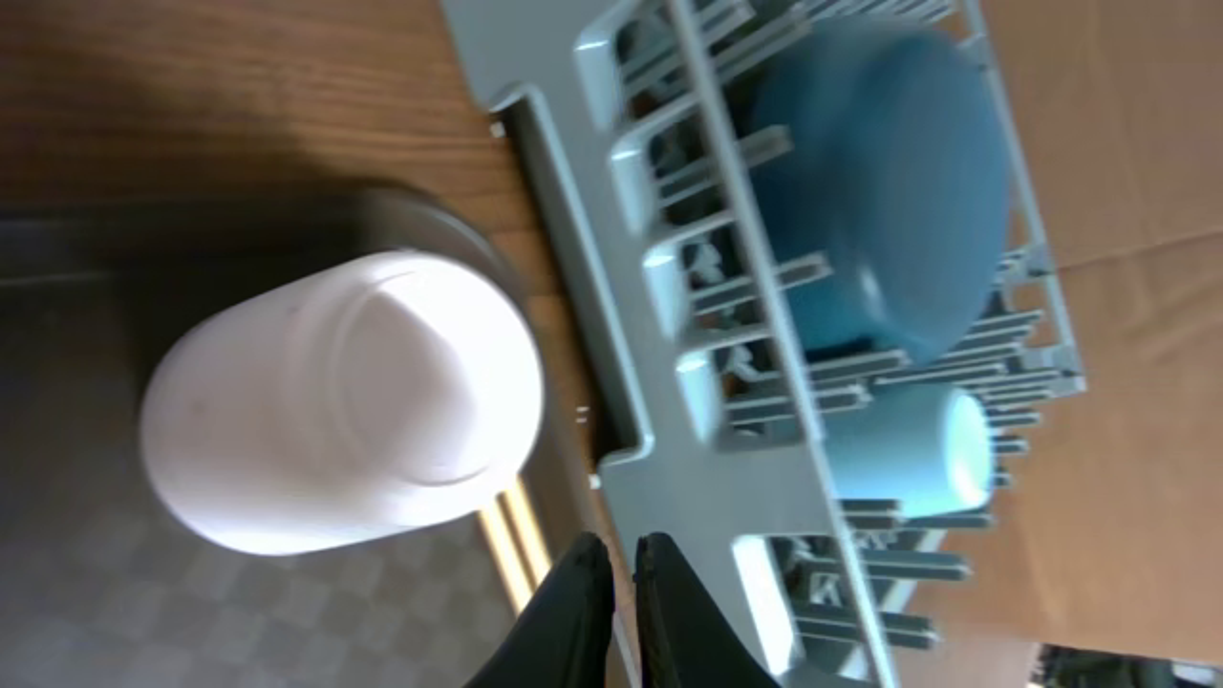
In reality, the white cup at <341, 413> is 0.054 m wide.
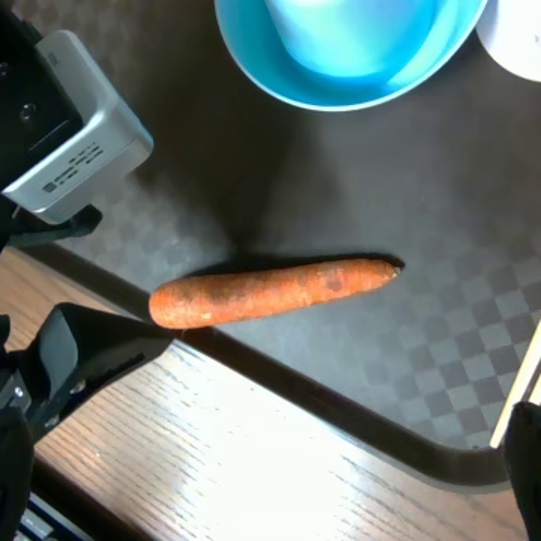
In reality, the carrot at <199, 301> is 0.022 m wide.
